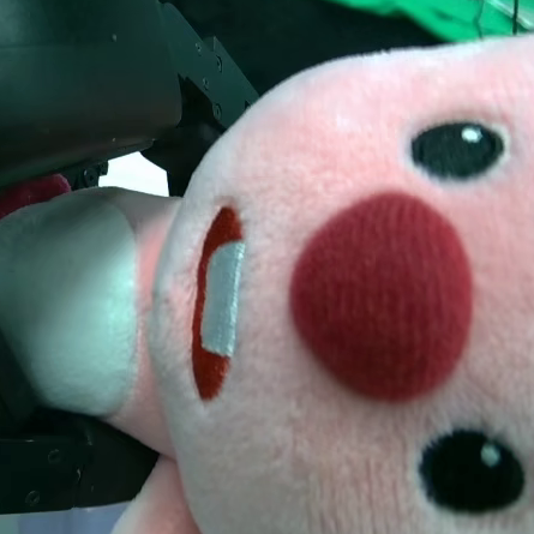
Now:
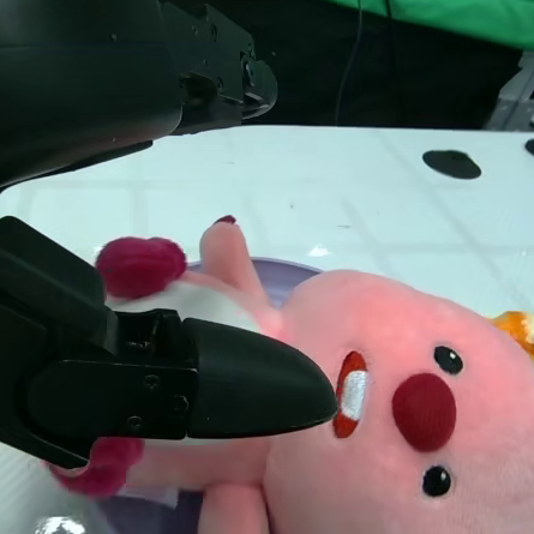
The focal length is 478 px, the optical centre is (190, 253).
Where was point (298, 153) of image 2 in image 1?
hidden
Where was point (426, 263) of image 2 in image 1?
hidden
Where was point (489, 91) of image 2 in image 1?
out of view
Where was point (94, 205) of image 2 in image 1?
hidden
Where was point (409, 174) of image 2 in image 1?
hidden
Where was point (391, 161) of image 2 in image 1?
hidden
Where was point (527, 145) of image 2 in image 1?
out of view
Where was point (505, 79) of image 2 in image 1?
out of view
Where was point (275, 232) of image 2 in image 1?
hidden
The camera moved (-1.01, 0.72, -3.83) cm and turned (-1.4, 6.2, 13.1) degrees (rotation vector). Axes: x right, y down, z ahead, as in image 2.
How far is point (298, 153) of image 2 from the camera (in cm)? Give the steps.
Same point in image 1: hidden, so can't triangulate
Estimated depth ~ 49.3 cm
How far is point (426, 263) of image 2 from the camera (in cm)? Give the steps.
Same point in image 1: hidden, so can't triangulate
Estimated depth ~ 37.3 cm
